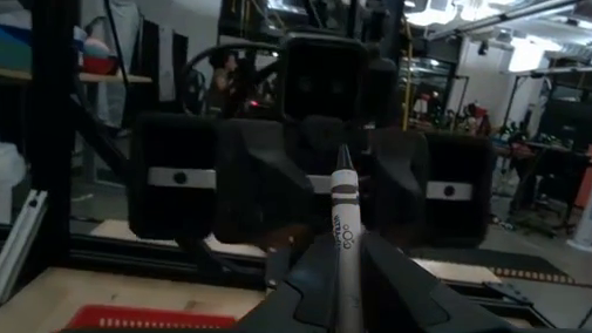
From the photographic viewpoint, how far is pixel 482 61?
4.920m

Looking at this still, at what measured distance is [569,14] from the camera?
4.487 meters

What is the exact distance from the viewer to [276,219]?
143 millimetres

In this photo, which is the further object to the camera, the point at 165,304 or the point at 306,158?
the point at 165,304

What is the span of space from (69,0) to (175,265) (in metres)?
0.364

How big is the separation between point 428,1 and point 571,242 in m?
3.293

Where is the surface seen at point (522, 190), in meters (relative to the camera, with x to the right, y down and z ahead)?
(2.609, 0.278, 4.262)

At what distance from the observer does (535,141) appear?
423.5 cm

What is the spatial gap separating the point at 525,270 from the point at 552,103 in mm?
2349

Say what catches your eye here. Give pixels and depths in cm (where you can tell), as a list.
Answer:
- shaft [342, 279]
- grey crayon [342, 211]: 10.5 cm

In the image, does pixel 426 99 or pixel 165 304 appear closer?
pixel 165 304

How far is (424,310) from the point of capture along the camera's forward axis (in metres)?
0.062

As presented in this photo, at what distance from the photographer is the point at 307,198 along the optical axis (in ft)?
0.400

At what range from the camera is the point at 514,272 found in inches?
112.23

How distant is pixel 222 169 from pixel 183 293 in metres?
0.395

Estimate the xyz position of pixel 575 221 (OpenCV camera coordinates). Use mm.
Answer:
(3205, 625, 4195)

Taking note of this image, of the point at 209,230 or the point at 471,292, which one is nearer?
the point at 209,230

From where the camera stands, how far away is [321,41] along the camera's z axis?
0.682 feet
